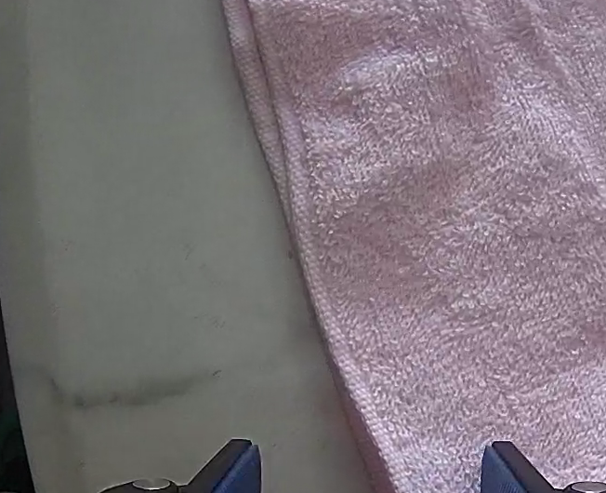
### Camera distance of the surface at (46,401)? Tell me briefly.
The surface at (46,401) has a depth from the camera of 17cm.

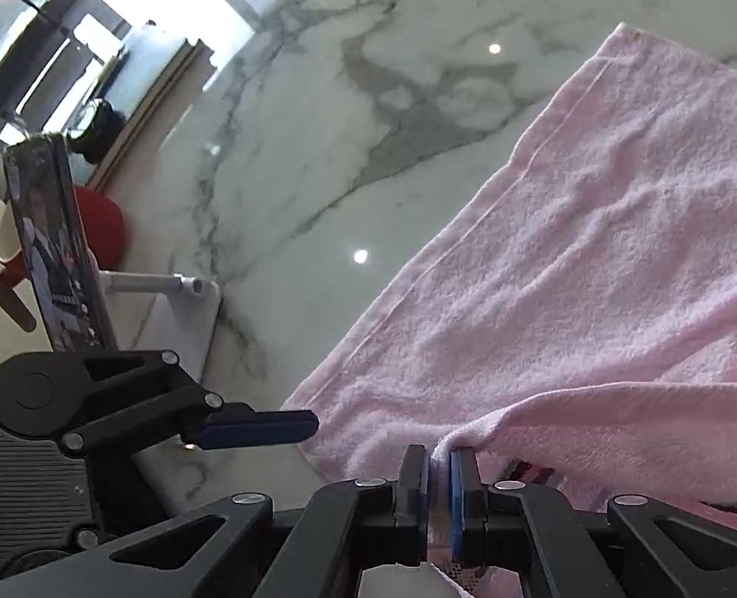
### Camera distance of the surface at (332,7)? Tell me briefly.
The surface at (332,7) has a depth from the camera of 42cm.

